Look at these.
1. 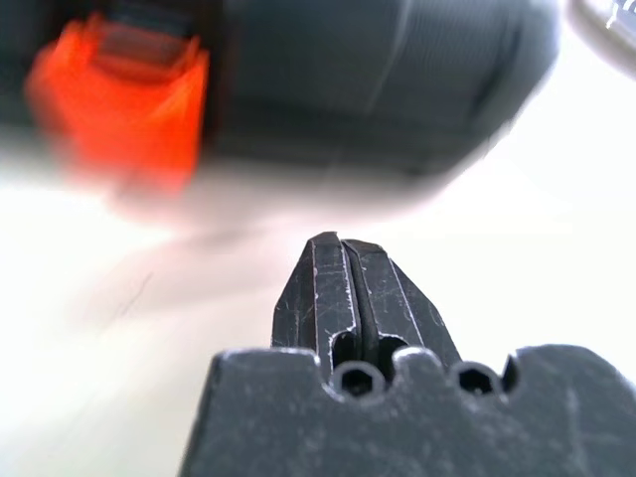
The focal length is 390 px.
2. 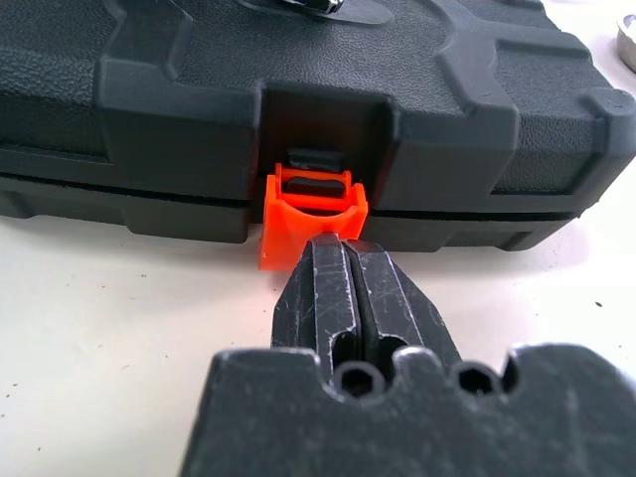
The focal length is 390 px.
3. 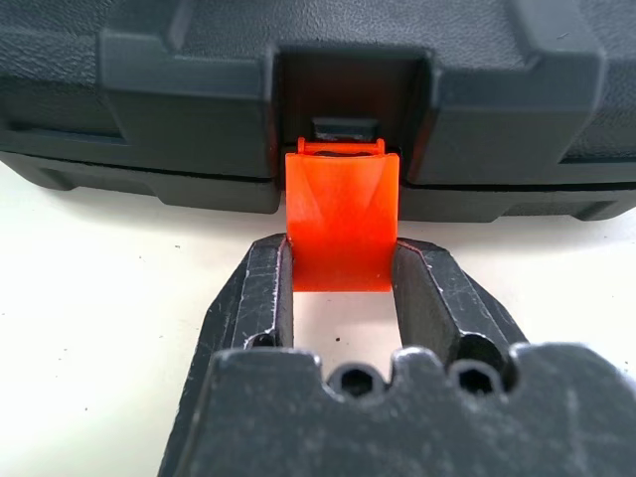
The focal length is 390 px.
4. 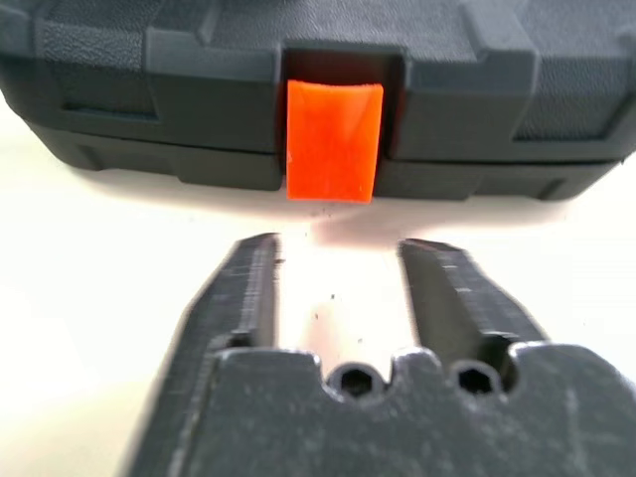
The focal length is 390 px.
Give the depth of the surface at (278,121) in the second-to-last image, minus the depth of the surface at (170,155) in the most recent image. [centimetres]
-4.3 centimetres
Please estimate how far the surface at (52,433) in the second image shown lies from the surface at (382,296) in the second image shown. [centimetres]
9.2 centimetres
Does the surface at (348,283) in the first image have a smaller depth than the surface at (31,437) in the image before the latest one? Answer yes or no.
yes
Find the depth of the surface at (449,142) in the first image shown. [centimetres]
12.3 centimetres
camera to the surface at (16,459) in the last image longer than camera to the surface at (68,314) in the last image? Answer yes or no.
no
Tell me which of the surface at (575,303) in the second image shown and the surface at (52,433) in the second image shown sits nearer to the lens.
the surface at (52,433) in the second image shown
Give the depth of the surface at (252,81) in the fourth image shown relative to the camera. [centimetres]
11.3 centimetres
